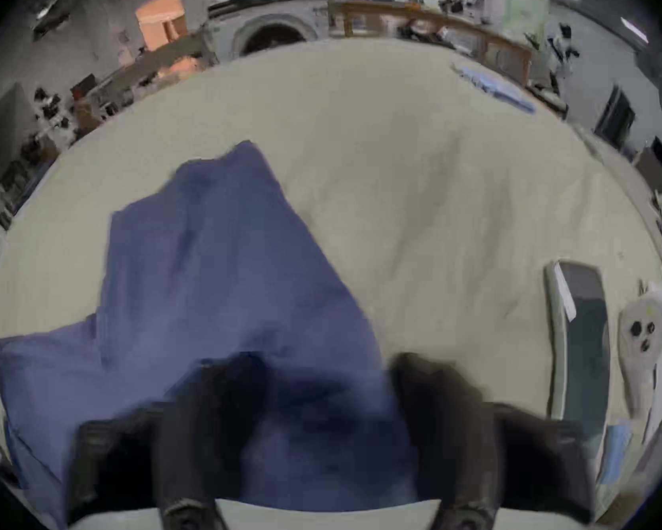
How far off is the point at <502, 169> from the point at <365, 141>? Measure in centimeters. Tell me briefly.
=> About 15 centimeters apart.
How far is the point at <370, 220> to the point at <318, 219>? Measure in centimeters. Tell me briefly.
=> Straight line: 4 centimeters.
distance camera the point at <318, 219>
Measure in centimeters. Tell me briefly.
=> 15 centimeters or so.
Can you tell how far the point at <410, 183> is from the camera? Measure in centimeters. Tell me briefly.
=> Estimated at 17 centimeters.
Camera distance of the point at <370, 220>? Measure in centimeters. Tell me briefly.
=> Close to 15 centimeters.
